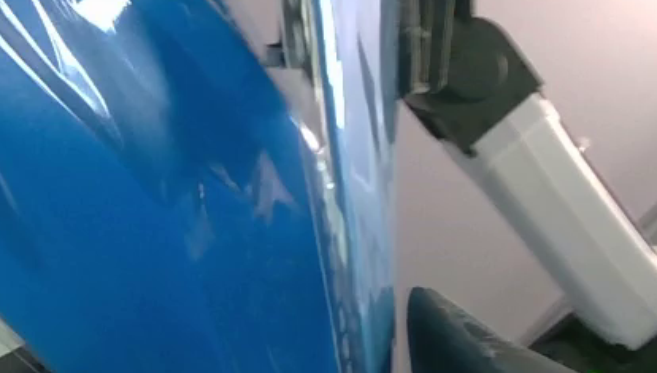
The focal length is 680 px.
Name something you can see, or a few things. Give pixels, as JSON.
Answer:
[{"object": "folder", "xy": [118, 154]}]

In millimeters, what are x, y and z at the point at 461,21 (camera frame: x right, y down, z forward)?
(69, -87, 372)

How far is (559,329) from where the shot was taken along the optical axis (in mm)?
496

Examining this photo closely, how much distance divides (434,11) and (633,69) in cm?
58.0

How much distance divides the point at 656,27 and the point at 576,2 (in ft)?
0.34

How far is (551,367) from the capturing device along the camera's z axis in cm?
9.9

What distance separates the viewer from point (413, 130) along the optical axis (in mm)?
721

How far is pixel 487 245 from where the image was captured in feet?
2.52

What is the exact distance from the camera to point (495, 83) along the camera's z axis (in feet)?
1.25

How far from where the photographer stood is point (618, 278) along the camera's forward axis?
437 mm

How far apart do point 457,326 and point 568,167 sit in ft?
1.05

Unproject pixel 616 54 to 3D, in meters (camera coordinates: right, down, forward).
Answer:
(0.319, -0.146, 0.796)

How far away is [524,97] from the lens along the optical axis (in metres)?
0.39

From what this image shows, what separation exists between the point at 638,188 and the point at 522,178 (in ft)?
1.67

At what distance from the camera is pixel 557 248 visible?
42.9 centimetres
